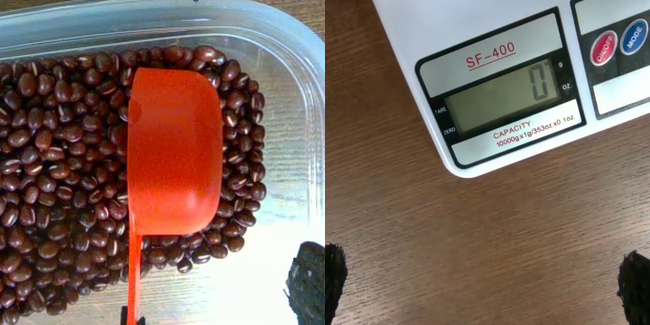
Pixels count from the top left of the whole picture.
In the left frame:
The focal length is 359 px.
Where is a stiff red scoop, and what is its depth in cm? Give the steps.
Location: (174, 153)
Opposite edges: (128, 196), (219, 196)
Apparent size = 219 − 128 = 91 px
Real size ≈ 2.8 cm
Distance from the camera = focal length × real size / apparent size = 359 × 2.8 / 91 = 11.0 cm
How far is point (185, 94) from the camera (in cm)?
10.9
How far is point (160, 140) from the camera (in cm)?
10.4
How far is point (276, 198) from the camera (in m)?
0.183
